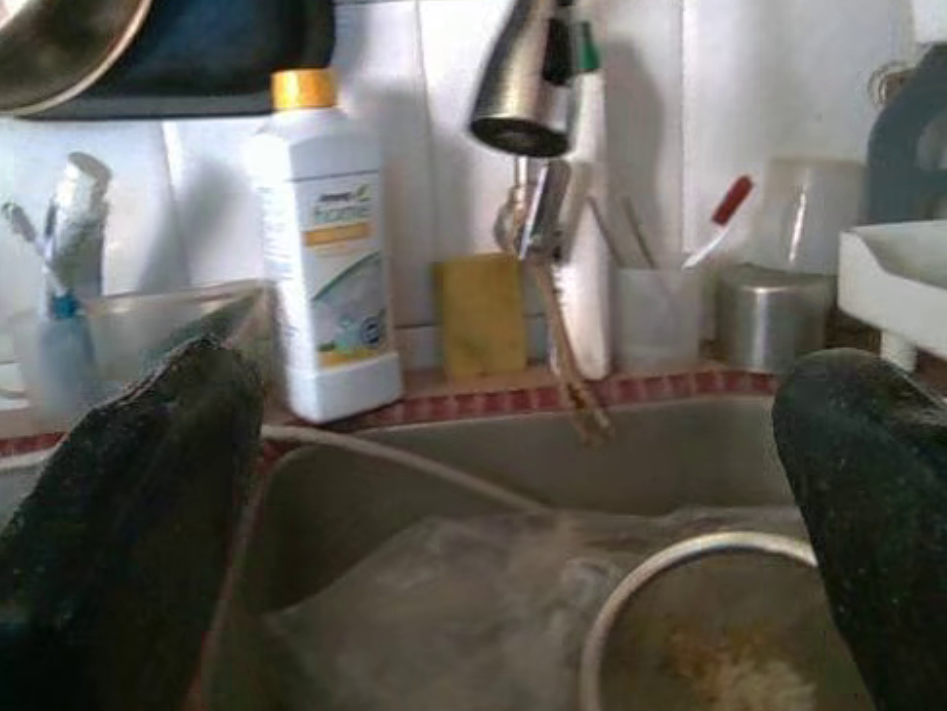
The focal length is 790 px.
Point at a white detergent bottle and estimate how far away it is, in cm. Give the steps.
Pixel: (315, 165)
Edge pixels: (300, 71), (354, 412)
Span in pixels = √((354 − 300)² + (412 − 71)²) = 345 px
True span ≈ 22.5 cm
Distance = focal length × true span / span in pixels = 790 × 22.5 / 345 = 51.5 cm
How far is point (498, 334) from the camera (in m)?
0.596
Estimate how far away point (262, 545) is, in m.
0.464
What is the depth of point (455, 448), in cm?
55.4
